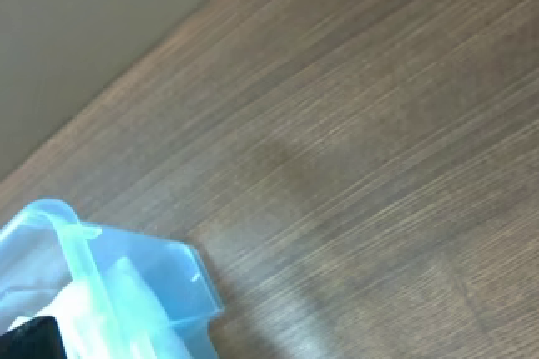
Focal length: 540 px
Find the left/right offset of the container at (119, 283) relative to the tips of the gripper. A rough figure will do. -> 13 centimeters to the left
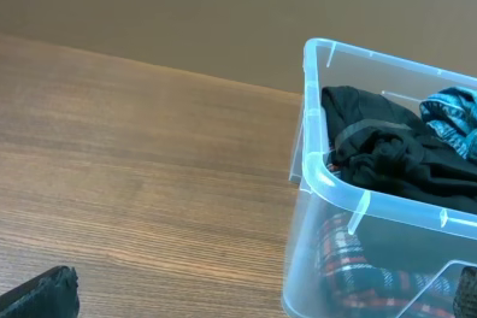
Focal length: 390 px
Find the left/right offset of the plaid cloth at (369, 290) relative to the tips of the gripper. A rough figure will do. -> 6 centimeters to the right
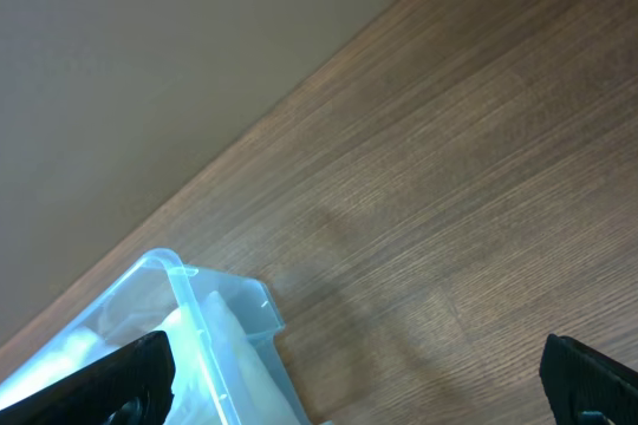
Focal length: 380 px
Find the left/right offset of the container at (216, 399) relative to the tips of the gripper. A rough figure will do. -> 10 centimeters to the left
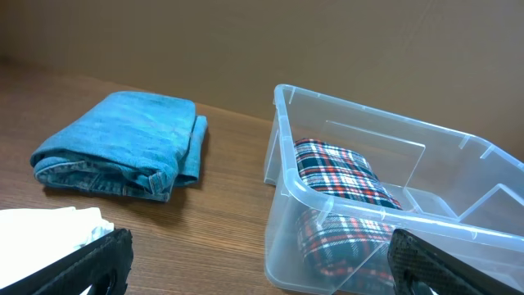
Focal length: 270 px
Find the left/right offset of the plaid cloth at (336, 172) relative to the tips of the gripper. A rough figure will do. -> 10 centimeters to the right
